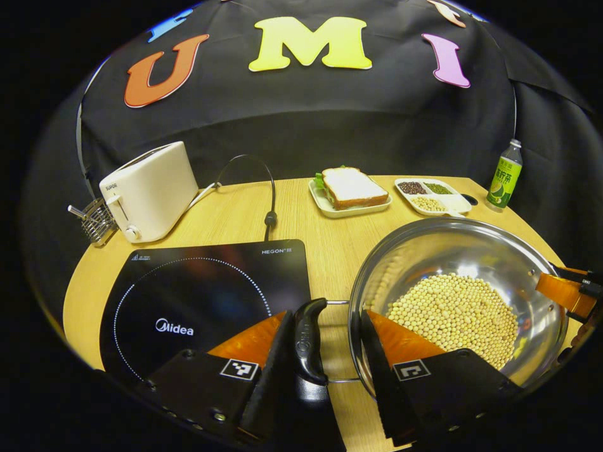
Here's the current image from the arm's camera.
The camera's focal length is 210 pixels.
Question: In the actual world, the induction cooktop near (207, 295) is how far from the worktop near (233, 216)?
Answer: 0.227 meters

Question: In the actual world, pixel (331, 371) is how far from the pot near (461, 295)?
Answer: 0.174 meters

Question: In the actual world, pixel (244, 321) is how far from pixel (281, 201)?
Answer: 0.298 meters

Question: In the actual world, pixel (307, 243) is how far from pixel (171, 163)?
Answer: 0.341 meters

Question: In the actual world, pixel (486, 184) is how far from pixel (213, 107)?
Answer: 0.921 meters

